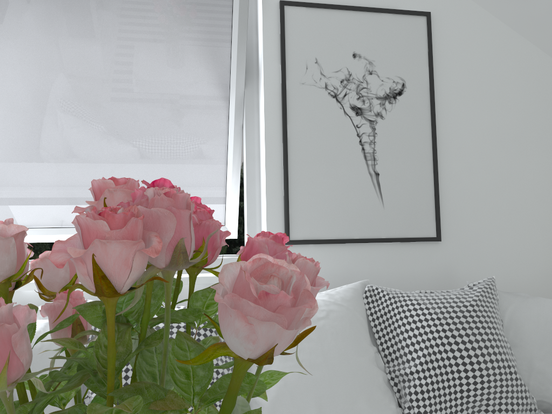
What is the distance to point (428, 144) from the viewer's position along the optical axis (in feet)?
7.18

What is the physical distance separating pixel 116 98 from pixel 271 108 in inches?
27.6

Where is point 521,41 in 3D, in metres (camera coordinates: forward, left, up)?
(2.34, -1.20, 0.81)

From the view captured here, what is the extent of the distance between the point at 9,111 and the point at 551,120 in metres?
2.52

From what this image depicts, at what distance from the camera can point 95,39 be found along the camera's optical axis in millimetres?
2020

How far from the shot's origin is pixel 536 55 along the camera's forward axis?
7.70 feet

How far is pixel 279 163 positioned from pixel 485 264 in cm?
107

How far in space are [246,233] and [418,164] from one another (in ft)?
2.76

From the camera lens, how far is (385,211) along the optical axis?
2.12 metres

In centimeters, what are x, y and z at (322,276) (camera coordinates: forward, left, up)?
(206, -20, -30)

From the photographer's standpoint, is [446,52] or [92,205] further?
[446,52]

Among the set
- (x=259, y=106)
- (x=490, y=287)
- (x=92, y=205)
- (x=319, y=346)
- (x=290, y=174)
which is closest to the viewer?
(x=92, y=205)

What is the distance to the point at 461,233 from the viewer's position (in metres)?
2.20

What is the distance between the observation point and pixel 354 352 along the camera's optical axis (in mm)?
1513

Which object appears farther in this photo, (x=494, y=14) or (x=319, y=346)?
(x=494, y=14)

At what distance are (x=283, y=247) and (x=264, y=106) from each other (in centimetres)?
162

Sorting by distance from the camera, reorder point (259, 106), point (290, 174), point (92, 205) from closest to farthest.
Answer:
point (92, 205)
point (290, 174)
point (259, 106)

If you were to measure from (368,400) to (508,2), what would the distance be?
188cm

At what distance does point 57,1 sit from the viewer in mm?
1938

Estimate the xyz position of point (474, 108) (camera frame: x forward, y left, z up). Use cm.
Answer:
(226, -94, 46)

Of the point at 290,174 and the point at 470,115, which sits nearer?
the point at 290,174

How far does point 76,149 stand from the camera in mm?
2206

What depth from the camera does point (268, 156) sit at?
205 centimetres
